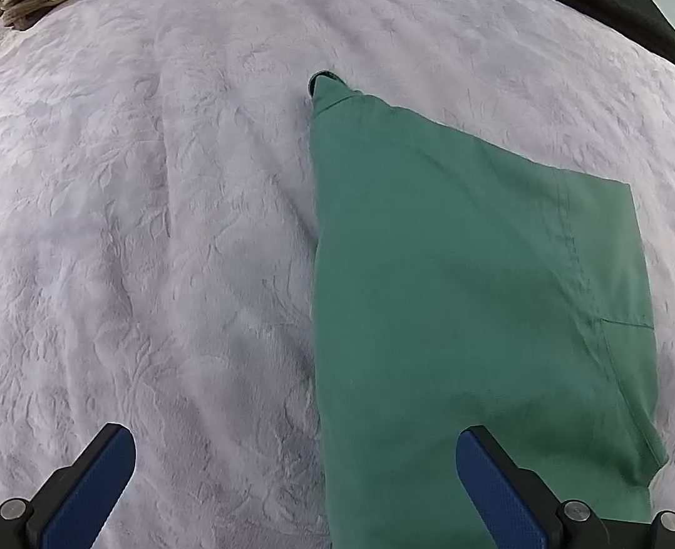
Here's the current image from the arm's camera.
So is the surface at (570, 74) further from the camera than 29 inches, would you say?
nope
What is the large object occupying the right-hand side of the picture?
A green fabric garment
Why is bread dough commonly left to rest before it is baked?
Bread dough is left to rest so that the yeast can produce gas and make it rise.
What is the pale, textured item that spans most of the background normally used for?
Covering a bed
what is distance of the lilac bedspread at (114, 239) to the camera
Use a full sentence.
The lilac bedspread at (114, 239) is at a depth of 11.9 inches.
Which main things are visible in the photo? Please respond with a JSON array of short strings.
["green garment", "pale bedspread", "two gripper fingers"]
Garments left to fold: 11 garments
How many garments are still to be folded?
There are 11 garments still to be folded.
Report the depth value at the surface at (148, 353). Use a full sentence.
The depth of the surface at (148, 353) is 10.6 inches.
The green garment at (465, 327) — depth? Use a full sentence.
The z-distance from the camera to the green garment at (465, 327) is 9.5 inches.
